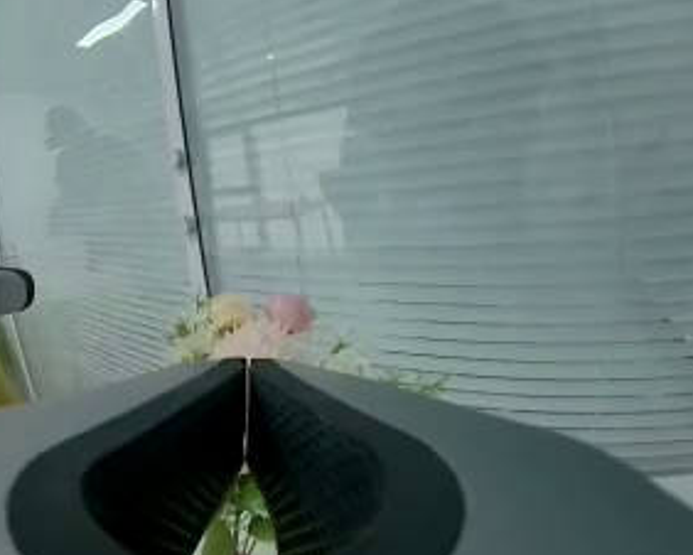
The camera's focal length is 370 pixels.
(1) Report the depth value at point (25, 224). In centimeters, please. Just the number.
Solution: 83.3
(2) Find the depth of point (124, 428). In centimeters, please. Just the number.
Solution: 6.5
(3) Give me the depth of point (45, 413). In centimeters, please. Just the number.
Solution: 6.1
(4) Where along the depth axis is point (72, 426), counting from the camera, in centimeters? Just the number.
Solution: 6.0
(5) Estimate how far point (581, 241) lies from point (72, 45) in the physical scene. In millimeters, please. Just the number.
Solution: 956
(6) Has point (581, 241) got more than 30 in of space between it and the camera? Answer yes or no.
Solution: No.
